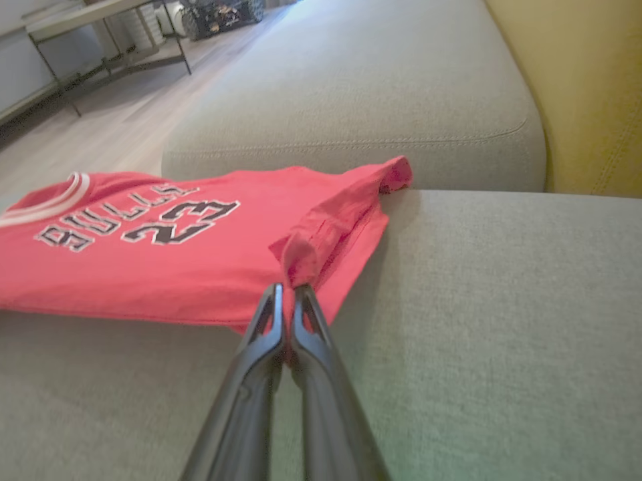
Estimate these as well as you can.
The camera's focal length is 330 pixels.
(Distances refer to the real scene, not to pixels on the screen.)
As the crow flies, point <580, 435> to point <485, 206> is 16.5 cm.
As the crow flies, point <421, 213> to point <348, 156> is 20.6 cm.
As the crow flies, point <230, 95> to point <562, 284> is 53.4 cm.
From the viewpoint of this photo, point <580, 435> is 13.2 cm away.
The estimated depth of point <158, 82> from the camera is 206.1 cm.
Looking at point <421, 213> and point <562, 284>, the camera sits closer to point <562, 284>.
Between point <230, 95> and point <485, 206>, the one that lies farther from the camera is point <230, 95>.
